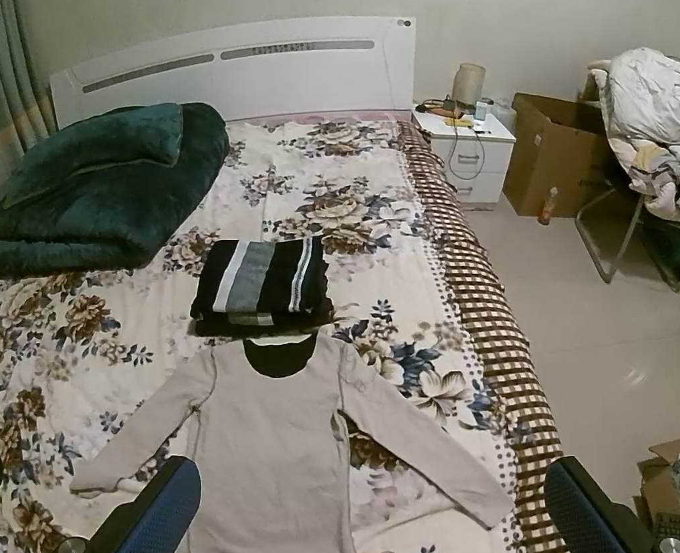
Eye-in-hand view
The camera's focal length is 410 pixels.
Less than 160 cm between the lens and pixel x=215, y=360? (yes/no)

yes

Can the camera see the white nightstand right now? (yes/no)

yes

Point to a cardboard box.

x=556, y=162

